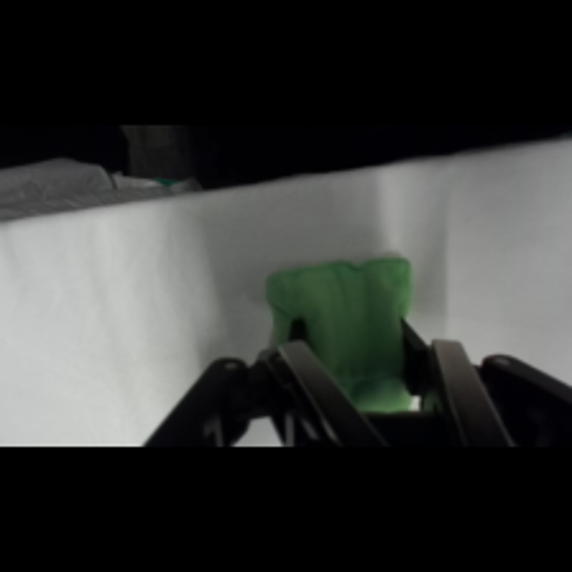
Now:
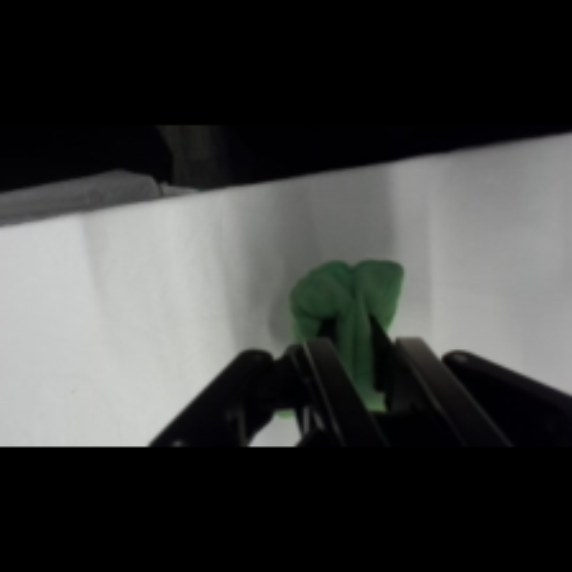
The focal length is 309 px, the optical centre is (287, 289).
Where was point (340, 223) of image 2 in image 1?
[327, 237]
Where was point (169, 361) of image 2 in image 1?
[114, 411]
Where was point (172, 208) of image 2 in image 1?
[108, 217]
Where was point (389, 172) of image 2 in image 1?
[386, 175]
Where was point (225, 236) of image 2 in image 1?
[182, 254]
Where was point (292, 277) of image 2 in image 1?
[268, 303]
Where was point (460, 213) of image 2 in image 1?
[469, 225]
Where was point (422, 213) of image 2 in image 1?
[425, 225]
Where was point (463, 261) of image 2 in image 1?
[470, 282]
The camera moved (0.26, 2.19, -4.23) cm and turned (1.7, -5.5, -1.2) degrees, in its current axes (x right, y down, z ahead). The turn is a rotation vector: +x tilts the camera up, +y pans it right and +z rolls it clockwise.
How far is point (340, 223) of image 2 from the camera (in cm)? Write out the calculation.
Match in image 1: (327, 237)
Lens distortion: small
With the camera's turn undone = (327, 237) rotated by (-1.7, 5.5, 1.2) degrees = (358, 247)
Disparity in y = 247 - 223 = 24 px
Pixels from centre = 247 - 289 = -42 px
Depth = (focal length × move down - pixels from centre × move ahead) / disparity = (309 × 2.19 - (-42) × (-4.23)) / 24 = (676.71 - 177.66) / 24 = 499.05 / 24 = 20.8 cm
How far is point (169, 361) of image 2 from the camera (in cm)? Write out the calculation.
Match in image 1: (114, 411)
Lens distortion: small
With the camera's turn undone = (114, 411) rotated by (-1.7, 5.5, 1.2) degrees = (147, 412)
Disparity in y = 412 - 361 = 51 px
Pixels from centre = 412 - 289 = 123 px
Depth = (focal length × move down - pixels from centre × move ahead) / disparity = (309 × 2.19 - 123 × (-4.23)) / 51 = (676.71 - (-520.29)) / 51 = 1197 / 51 = 23.5 cm
